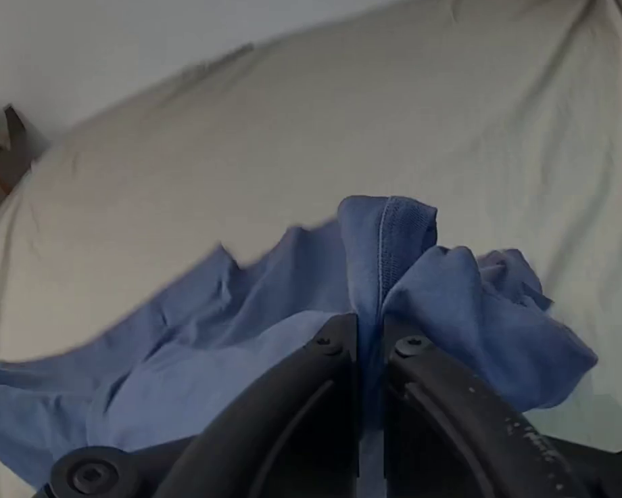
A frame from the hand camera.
[request] From where this photo was taken, how far away is the point at x=93, y=160? Tell me briefly.
[reply] 0.957 metres from the camera.
[request] The point at x=376, y=59 — depth? Tell me briefly.
[reply] 0.681 metres.
[request] Which sits closer to the camera, the point at x=137, y=105 or the point at x=520, y=44, in this frame? Answer in a sentence.
[reply] The closer one is the point at x=520, y=44.
[request] How much distance separates the camera from the point at x=115, y=15? Answer in a sentence.
[reply] The point at x=115, y=15 sits about 1.060 metres away.
[request] how far away is the point at x=93, y=160 from the point at x=115, y=15
Tell me briefly.
[reply] About 0.553 metres apart.
[request] Say the depth of the point at x=129, y=145. Tell me briefly.
[reply] Close to 0.908 metres.
